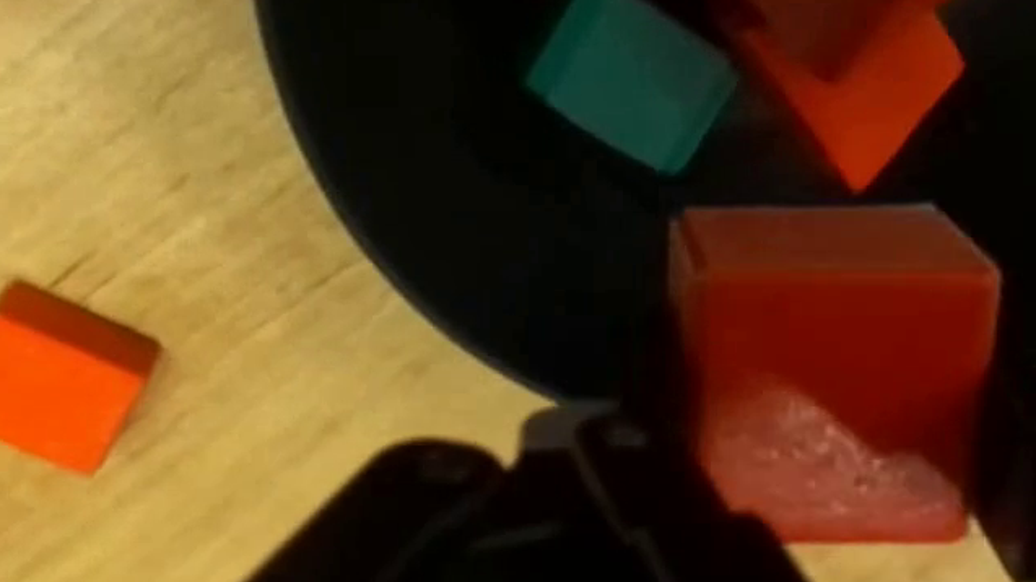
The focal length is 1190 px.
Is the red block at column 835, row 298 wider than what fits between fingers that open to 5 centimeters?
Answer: no
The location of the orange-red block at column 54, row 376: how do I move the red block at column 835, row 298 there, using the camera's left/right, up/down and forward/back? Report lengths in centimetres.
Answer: left: 14.1; down: 1.7; forward: 10.2
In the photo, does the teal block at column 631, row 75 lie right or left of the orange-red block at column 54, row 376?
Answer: right
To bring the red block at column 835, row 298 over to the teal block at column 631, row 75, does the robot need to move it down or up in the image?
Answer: up
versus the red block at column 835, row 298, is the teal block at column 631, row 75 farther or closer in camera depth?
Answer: farther
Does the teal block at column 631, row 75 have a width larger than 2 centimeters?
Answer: yes
